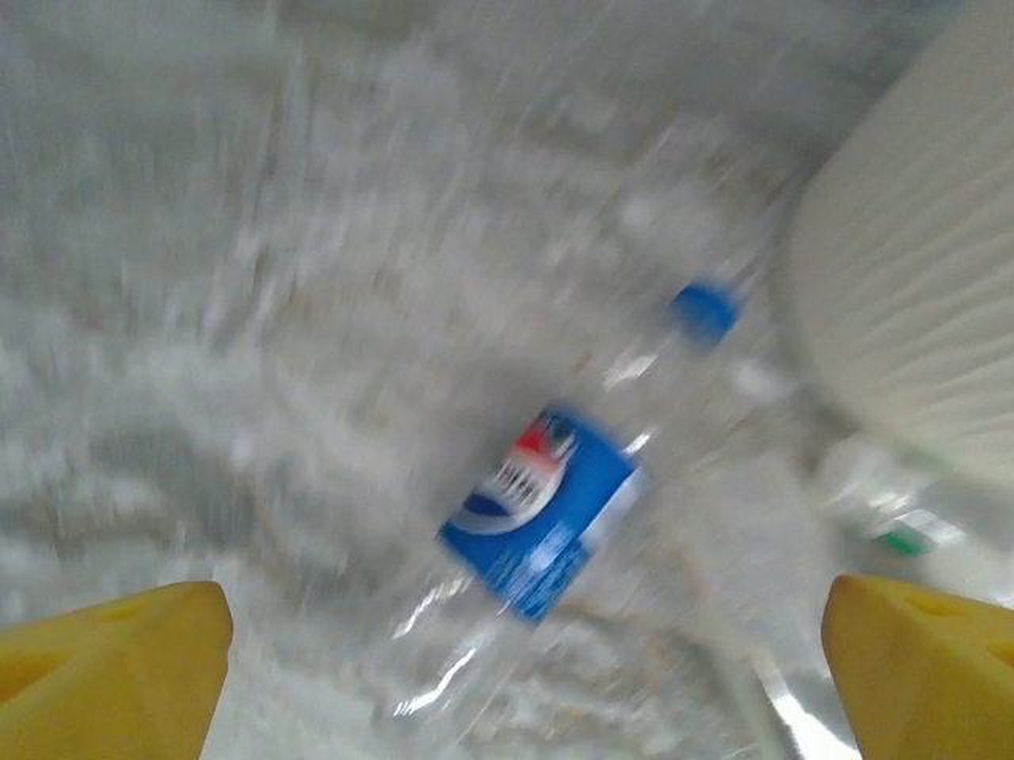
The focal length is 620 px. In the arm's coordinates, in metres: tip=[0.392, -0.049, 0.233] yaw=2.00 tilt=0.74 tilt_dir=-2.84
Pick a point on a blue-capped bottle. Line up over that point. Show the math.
Blue-capped bottle: at (547, 520)
Going straight down, the gripper lands at: (477, 583)
Gap right in the image ≈ 0.027 m
Gap up in the image ≈ 0.024 m
Image right, in the arm's axes = (cos(yaw), sin(yaw)) = (cos(2.00), sin(2.00)) = (-0.416, 0.909)
Image up, in the arm's axes = (-sin(yaw), cos(yaw)) = (-0.909, -0.416)
Move = gap right × image right + gap up × image up = 0.027 × (-0.416, 0.909) + 0.024 × (-0.909, -0.416) = (-0.033, 0.015) m
Goal = tip + move = (0.392, -0.049) + (-0.033, 0.015) = (0.359, -0.034) m
Distance to move = √((-0.033)² + 0.015²) = 0.036 m
Lined up already (within 0.02 m)? 0.036 ≥ 0.02, so no
